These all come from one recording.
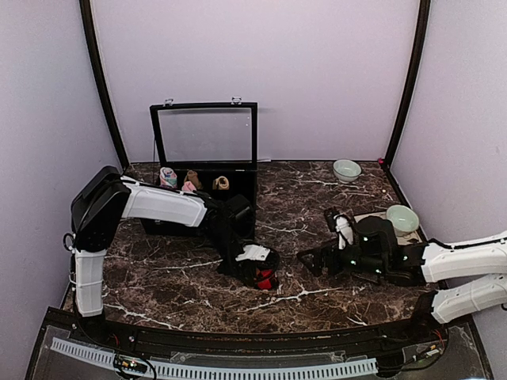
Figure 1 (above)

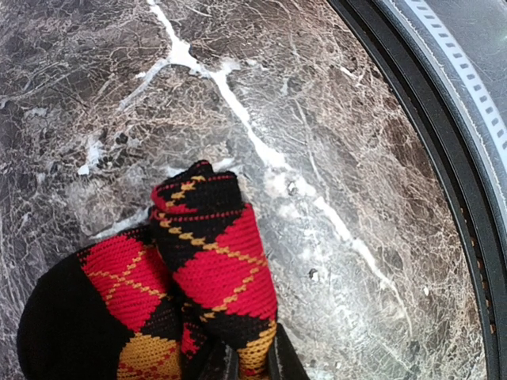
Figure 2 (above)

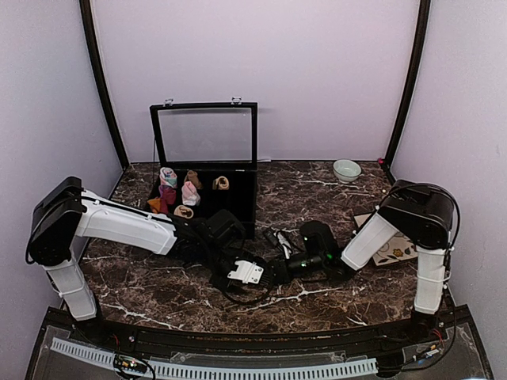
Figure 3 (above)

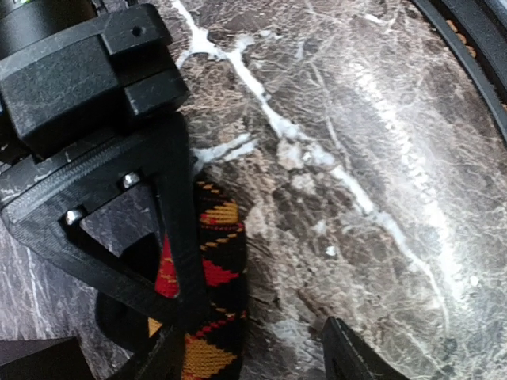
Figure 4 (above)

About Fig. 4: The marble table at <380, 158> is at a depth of one hundred five millimetres.
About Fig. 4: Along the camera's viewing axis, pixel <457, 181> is ninety-three millimetres out.
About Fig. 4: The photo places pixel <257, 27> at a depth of one hundred twenty-six millimetres.
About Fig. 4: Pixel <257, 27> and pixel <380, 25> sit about sixty-four millimetres from each other.
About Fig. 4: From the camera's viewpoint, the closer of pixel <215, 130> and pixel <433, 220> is pixel <433, 220>.
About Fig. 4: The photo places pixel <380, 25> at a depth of one hundred six millimetres.
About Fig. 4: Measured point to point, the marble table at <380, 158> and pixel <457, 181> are thirty-eight millimetres apart.
